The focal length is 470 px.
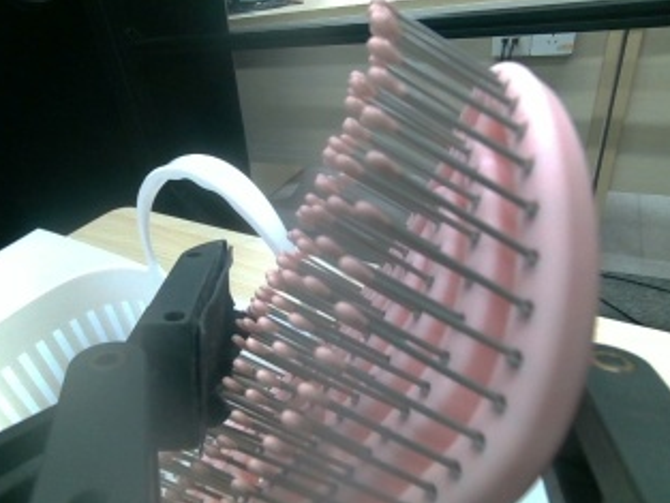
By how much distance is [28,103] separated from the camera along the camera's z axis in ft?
3.866

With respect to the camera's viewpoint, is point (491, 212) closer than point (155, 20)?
Yes

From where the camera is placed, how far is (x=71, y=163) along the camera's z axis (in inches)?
51.45

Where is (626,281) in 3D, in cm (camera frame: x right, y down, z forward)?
(79.6, 8.2, 136.6)

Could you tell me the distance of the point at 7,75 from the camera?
111.9 centimetres

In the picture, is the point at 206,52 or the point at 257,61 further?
the point at 257,61

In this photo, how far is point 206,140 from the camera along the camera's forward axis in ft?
4.247

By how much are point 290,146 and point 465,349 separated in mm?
1630

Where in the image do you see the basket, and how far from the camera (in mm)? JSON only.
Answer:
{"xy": [35, 343], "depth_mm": 182}

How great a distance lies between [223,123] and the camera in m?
1.240

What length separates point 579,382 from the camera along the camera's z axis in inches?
2.20

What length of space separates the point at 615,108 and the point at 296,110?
0.881 metres

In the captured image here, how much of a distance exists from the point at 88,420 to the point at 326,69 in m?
1.463

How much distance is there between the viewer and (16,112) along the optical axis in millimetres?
1153

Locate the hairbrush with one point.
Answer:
(433, 275)

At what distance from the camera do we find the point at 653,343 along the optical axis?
293 mm

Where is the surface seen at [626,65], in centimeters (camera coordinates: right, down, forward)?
(62.9, -40.6, 107.6)

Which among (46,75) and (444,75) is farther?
(46,75)

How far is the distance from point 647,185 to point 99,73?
1.517 metres
